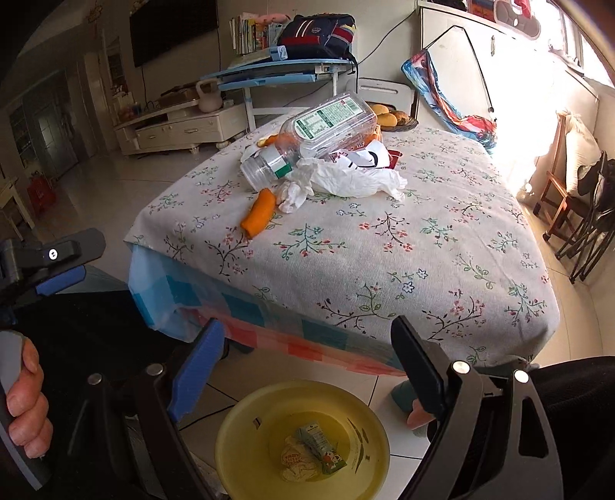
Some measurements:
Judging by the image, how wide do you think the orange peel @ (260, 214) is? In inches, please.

0.9 in

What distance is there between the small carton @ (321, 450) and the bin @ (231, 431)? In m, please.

0.216 m

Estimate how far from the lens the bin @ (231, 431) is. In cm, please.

24.4 cm

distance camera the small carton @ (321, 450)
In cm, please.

34.6 cm

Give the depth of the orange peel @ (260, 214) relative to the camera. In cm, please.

22.2 cm

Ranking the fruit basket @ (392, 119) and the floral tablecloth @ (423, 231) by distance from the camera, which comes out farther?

the fruit basket

